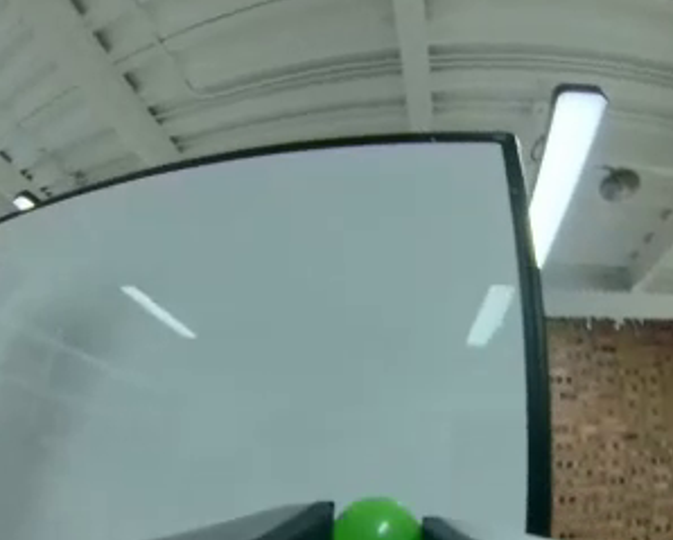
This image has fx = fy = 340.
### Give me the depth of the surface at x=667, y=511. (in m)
About 1.34 m

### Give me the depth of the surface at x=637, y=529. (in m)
About 1.36 m

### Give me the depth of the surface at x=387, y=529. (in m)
About 0.09 m

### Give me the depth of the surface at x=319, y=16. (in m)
About 1.38 m

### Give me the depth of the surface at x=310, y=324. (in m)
About 0.33 m

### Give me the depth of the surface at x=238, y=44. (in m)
About 1.53 m

